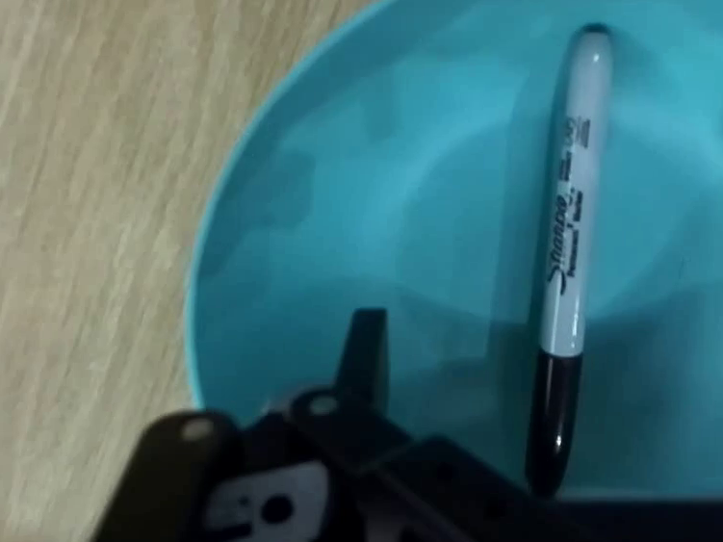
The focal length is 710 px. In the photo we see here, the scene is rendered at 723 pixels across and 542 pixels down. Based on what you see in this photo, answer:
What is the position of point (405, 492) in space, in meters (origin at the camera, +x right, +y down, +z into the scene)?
(0.006, 0.028, 0.089)

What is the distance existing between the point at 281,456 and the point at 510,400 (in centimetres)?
11.4

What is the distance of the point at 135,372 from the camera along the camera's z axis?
0.762 feet

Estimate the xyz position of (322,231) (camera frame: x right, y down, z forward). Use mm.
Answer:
(-10, -10, 188)

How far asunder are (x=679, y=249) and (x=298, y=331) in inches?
4.44

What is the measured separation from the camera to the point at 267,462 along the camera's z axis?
11.4 centimetres

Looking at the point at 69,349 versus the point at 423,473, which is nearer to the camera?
the point at 423,473

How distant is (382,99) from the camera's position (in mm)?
168

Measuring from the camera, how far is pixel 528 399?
0.212m

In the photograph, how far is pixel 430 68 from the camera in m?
0.168

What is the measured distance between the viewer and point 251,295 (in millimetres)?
170

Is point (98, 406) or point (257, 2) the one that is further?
point (98, 406)

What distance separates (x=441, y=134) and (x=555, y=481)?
0.103m

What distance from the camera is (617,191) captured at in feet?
0.647

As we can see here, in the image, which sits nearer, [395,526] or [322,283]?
[395,526]

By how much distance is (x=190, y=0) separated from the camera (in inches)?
7.71

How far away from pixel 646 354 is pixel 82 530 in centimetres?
19.5

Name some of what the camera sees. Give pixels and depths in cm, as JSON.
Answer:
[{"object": "pen", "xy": [567, 225], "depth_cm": 17.4}]
